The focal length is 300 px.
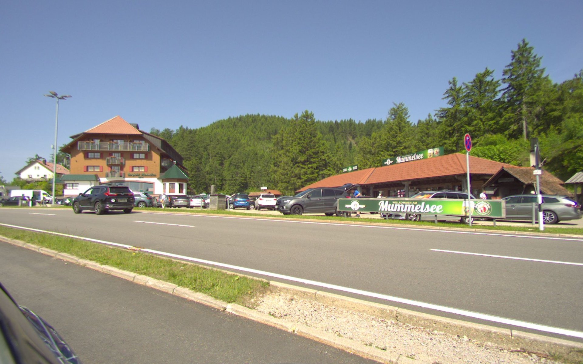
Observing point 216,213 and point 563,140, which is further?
point 563,140

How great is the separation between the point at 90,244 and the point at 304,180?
57.2m

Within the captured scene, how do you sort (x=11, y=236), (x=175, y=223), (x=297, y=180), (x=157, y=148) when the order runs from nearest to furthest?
(x=11, y=236)
(x=175, y=223)
(x=297, y=180)
(x=157, y=148)

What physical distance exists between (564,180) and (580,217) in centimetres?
1608

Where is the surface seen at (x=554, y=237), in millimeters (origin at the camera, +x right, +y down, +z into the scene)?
(7148, 1462, 8097)

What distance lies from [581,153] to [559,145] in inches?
359

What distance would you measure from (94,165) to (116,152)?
5.35 m

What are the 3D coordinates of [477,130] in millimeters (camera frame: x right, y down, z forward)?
(35891, -9314, 57108)

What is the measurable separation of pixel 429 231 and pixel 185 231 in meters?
7.72

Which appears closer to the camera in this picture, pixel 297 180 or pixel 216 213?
pixel 216 213

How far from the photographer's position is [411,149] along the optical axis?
65.2 metres

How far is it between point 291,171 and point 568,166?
44732mm

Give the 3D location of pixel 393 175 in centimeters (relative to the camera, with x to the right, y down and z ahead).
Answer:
(1286, -60, 3666)

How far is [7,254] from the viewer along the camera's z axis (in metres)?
6.62

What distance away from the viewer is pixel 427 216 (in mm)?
12677

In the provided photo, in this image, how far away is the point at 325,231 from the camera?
976 cm

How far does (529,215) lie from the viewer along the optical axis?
1497cm

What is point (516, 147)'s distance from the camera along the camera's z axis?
3633cm

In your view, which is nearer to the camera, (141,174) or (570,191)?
(570,191)

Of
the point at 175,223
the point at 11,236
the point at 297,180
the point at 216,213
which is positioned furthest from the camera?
the point at 297,180

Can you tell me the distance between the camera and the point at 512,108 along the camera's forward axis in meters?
52.8

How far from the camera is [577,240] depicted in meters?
7.55

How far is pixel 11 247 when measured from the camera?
7546 millimetres
